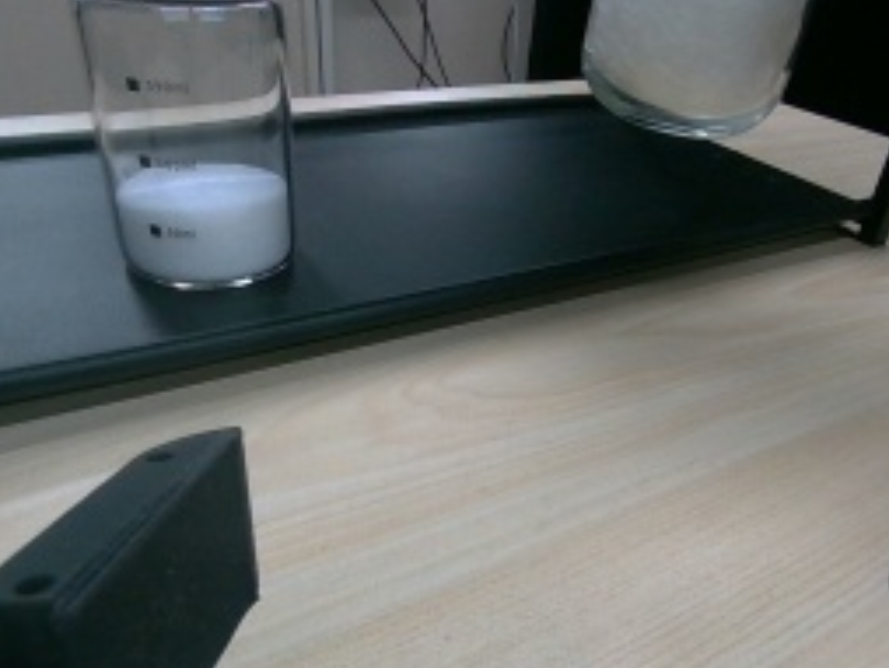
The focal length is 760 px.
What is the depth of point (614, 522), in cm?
18.5
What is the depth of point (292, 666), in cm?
14.5
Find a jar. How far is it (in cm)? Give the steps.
Location: (183, 43)
Opposite edges: (98, 142), (290, 125)
Apparent span = √((290 − 98)² + (142 − 125)²) = 193 px
Real span ≈ 5.5 cm
Distance = focal length × real span / apparent span = 760 × 5.5 / 193 = 21.7 cm
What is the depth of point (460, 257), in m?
0.28
